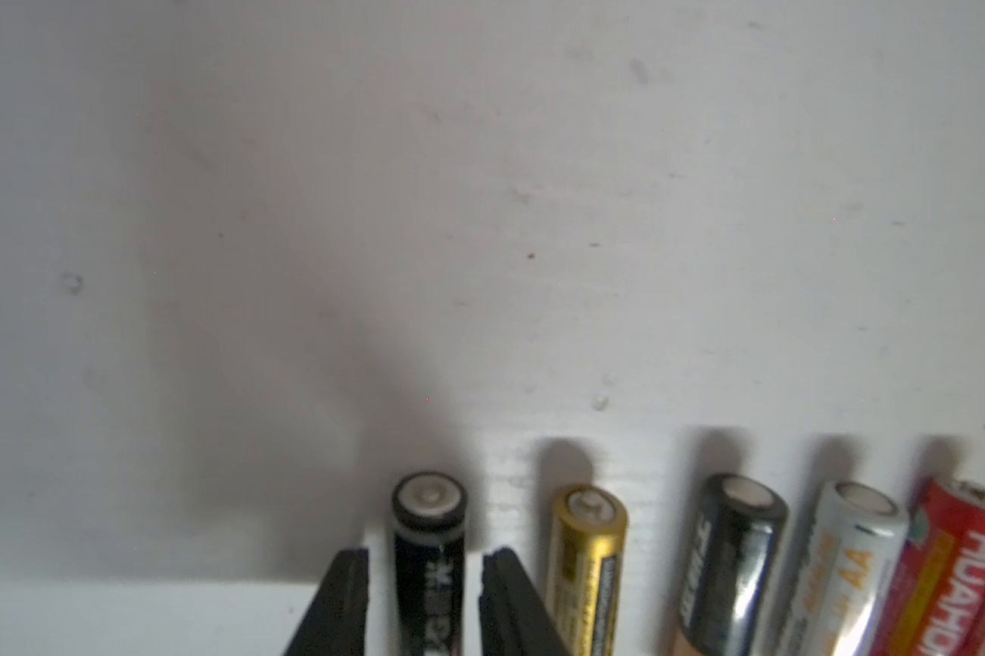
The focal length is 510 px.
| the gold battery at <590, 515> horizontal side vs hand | right |
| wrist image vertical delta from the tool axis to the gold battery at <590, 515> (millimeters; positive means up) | +11 |
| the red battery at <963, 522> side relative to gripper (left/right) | right |
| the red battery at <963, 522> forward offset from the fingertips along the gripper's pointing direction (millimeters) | 10 |
